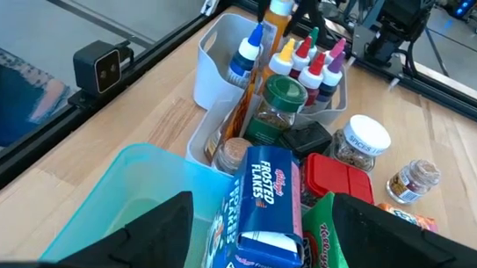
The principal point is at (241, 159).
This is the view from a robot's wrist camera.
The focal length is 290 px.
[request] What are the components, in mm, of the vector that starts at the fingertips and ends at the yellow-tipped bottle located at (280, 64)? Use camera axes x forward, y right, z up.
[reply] (223, 37, 125)
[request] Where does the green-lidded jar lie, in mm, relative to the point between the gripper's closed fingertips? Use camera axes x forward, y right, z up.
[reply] (164, 33, 77)
